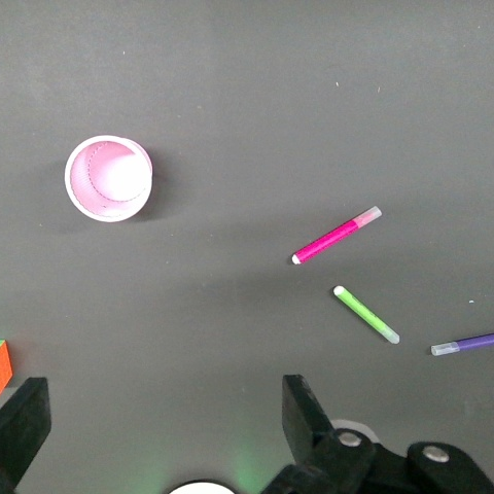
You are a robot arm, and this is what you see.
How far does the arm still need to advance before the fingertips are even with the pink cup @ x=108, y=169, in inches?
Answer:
14 in
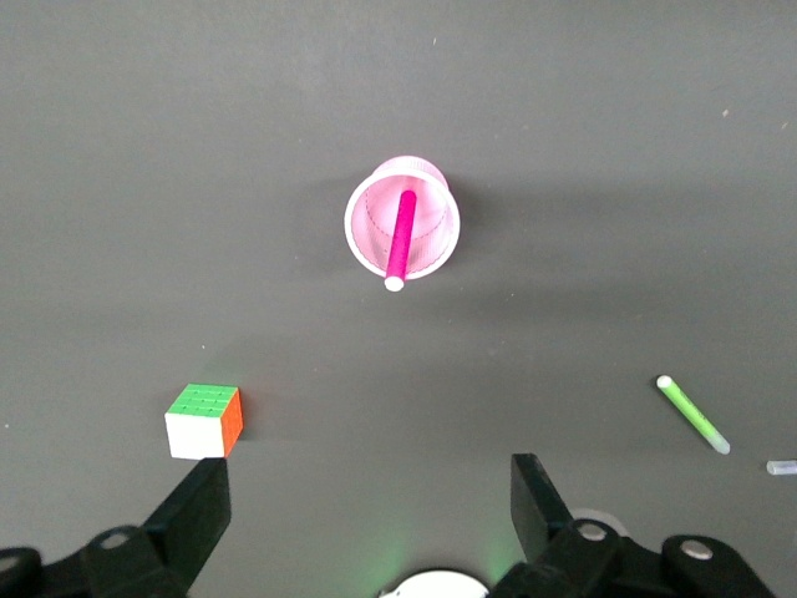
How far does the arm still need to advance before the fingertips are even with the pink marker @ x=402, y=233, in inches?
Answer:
9 in
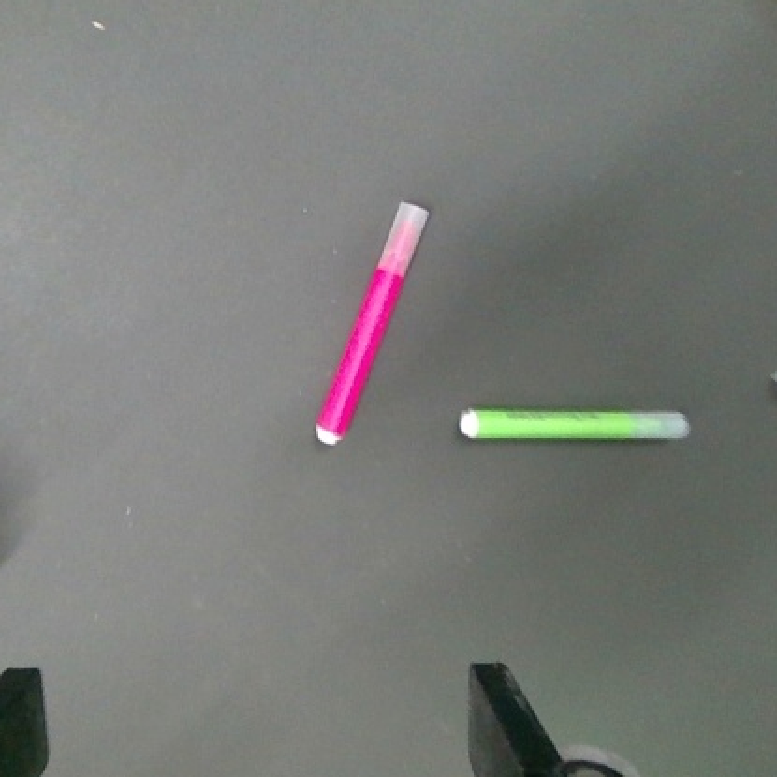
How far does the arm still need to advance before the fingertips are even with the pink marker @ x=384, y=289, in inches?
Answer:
9 in
